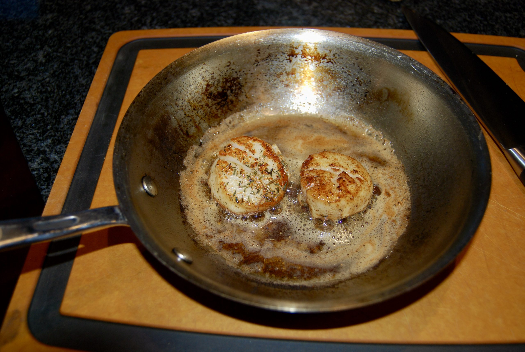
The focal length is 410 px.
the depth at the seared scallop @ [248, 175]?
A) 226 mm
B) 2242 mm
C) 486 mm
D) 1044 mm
A
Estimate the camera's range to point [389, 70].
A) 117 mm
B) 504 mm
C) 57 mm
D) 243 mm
D
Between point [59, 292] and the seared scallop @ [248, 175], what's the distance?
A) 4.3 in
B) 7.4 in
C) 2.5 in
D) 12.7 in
A
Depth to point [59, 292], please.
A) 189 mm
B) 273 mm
A
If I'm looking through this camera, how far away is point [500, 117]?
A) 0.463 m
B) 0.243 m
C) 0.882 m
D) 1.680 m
B
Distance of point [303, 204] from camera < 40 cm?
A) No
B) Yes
B
